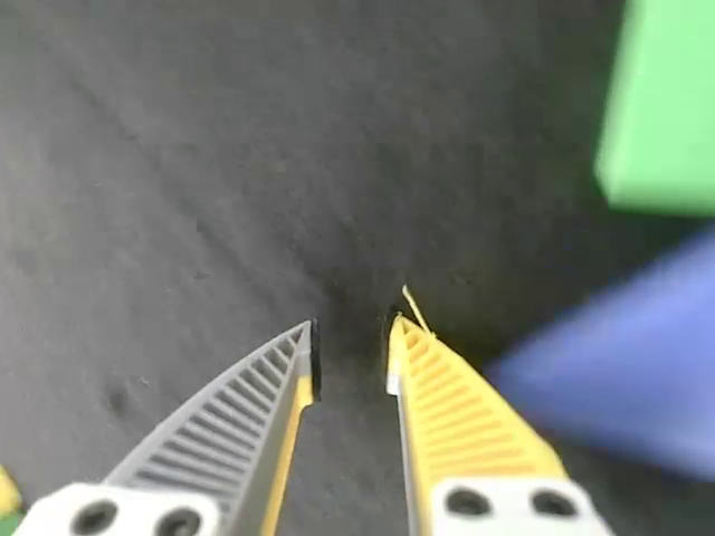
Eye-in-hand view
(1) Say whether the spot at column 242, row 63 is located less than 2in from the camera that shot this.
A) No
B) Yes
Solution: A) No
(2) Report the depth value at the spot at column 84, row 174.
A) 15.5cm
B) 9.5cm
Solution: A) 15.5cm
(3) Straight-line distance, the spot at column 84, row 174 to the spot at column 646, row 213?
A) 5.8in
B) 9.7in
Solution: A) 5.8in
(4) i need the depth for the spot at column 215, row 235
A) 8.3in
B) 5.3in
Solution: B) 5.3in
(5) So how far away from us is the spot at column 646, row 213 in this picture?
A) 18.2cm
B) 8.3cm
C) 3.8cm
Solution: B) 8.3cm
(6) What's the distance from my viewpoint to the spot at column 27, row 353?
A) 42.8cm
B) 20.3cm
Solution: B) 20.3cm
